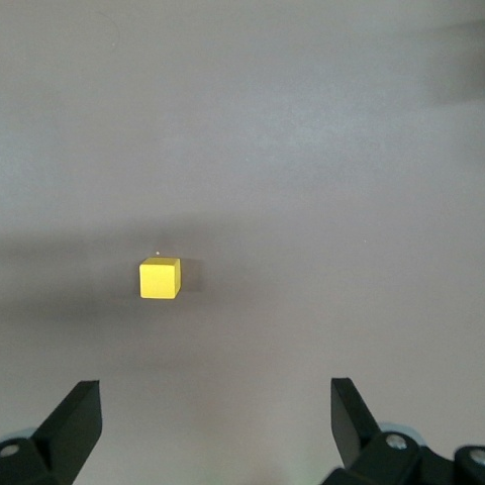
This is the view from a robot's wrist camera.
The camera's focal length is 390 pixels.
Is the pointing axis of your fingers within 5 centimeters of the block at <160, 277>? no
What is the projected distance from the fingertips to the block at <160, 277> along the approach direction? 14.9 inches
